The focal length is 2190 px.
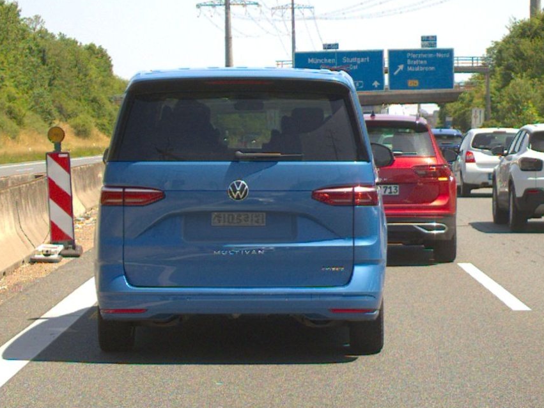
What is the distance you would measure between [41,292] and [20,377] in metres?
6.67

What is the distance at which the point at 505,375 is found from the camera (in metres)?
13.3

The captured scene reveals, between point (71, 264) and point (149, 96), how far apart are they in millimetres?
9704

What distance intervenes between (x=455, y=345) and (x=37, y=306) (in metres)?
4.37

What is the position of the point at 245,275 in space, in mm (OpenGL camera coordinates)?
(-164, -439, -13637)

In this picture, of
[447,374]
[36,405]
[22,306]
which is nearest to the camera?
[36,405]

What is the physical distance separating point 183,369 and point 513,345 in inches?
107

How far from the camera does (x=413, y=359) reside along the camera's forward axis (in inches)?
558

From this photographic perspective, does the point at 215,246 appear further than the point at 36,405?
Yes

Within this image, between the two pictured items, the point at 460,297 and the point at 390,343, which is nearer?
the point at 390,343

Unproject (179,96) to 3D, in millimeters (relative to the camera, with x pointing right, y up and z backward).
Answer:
(-588, 679, -13907)

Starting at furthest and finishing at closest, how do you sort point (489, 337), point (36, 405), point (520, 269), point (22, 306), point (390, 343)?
point (520, 269) > point (22, 306) > point (489, 337) > point (390, 343) > point (36, 405)

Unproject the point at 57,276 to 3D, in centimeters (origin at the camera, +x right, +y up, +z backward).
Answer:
(-210, -70, -2145)

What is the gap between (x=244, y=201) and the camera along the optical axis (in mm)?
13672

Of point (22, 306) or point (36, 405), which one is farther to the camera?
point (22, 306)

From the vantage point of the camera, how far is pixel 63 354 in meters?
14.3

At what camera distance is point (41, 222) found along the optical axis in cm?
2554

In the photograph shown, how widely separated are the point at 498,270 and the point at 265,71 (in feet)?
28.6

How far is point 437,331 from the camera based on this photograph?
16.1 meters

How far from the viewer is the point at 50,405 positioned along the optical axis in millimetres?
11796

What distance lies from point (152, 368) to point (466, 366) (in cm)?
197

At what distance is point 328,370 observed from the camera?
526 inches

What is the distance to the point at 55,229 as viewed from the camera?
87.3 feet
